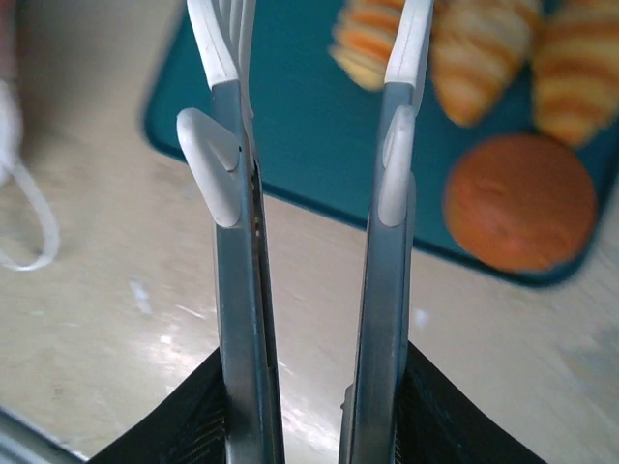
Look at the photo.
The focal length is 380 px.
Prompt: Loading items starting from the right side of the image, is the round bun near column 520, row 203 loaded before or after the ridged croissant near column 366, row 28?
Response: before

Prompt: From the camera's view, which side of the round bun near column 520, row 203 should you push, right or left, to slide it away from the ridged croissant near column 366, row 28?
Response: left

